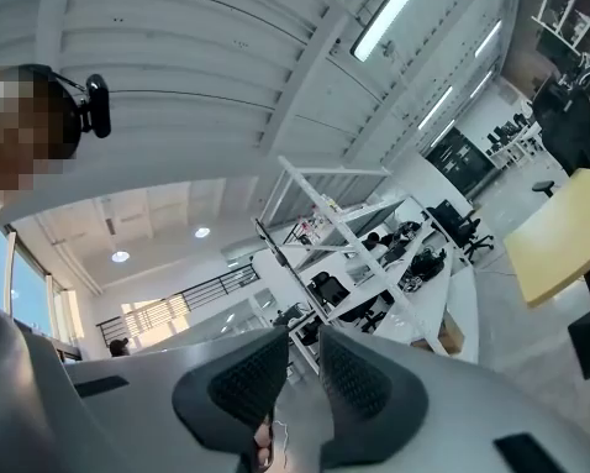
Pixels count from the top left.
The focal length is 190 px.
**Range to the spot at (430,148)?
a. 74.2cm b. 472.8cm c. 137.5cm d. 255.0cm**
b.

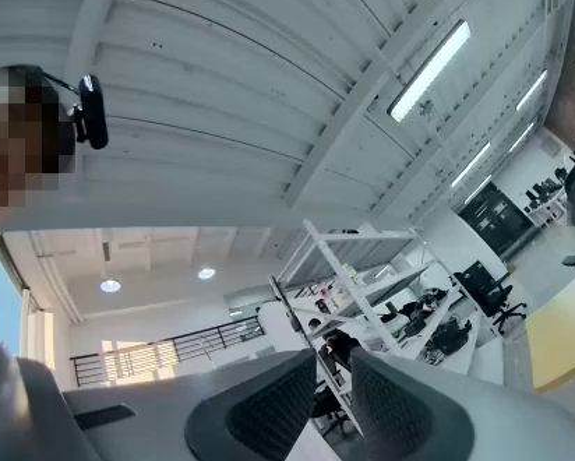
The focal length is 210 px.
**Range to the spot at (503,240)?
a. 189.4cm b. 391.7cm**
b.

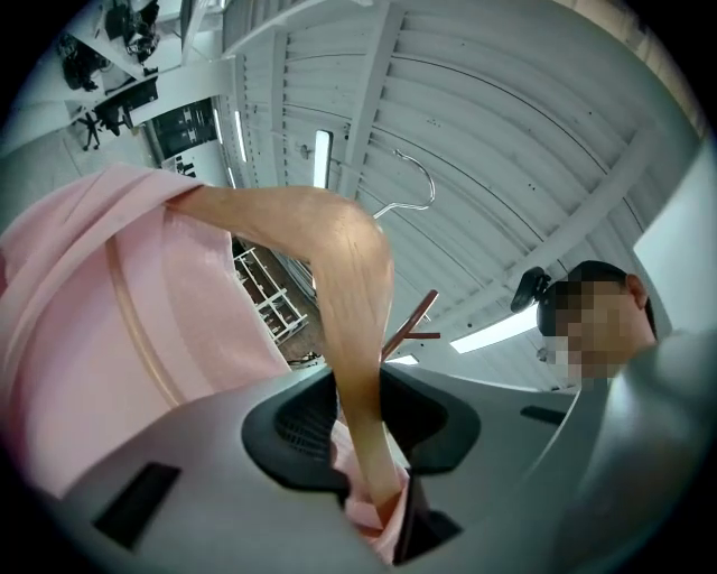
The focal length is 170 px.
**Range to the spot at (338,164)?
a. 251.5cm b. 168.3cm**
b.

